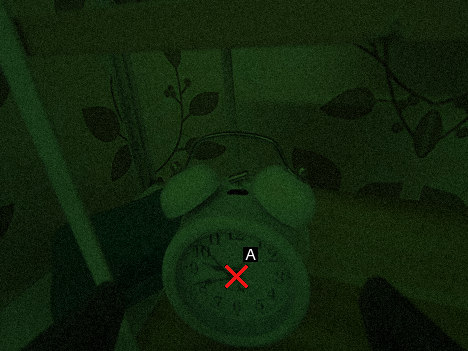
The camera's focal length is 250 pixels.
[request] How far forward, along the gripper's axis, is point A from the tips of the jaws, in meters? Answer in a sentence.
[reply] Ignoring sideways offset, point A is ahead of the fingertips along the gripper's axis by 0.036 m.
